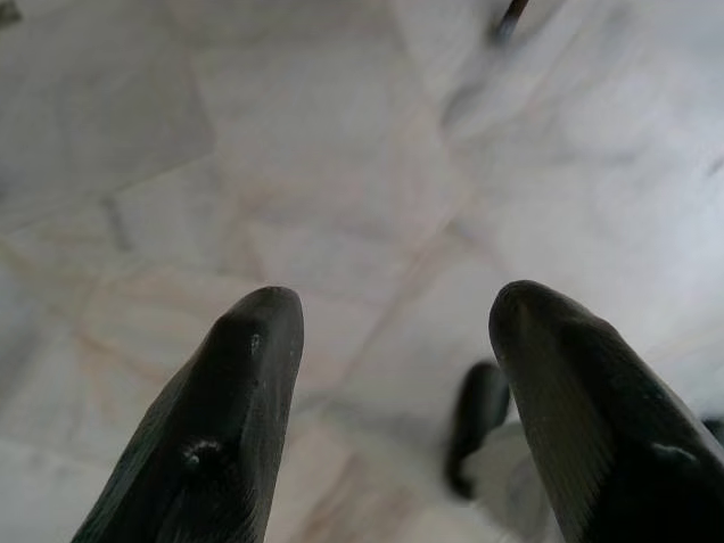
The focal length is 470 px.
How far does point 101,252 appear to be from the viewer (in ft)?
2.82

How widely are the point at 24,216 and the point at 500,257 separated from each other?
2.904ft

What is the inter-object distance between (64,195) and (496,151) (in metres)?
0.80

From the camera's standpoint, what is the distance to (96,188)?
87.3cm

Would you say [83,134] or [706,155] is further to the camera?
[83,134]

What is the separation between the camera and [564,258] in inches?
26.38

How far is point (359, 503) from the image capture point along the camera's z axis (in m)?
0.69

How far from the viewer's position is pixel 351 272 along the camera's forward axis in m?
0.72

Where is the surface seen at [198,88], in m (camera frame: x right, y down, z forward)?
(-0.307, -0.344, 0.863)

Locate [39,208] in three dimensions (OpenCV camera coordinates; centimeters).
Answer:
(-62.0, -12.0, 88.5)

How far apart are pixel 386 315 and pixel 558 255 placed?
0.883 feet

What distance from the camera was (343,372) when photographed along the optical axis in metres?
0.71

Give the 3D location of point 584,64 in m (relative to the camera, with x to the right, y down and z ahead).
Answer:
(0.339, -0.316, 0.691)

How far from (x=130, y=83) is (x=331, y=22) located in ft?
1.32

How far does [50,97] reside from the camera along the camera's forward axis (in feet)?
2.95

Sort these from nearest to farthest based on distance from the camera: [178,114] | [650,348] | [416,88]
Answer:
[650,348]
[416,88]
[178,114]

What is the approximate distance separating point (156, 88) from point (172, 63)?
0.06 metres

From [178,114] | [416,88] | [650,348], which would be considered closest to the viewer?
[650,348]

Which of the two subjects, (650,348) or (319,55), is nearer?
(650,348)

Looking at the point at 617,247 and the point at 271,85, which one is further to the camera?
the point at 271,85

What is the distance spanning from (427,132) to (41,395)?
32.90 inches

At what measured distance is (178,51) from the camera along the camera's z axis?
873 mm

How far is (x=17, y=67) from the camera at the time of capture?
0.91m
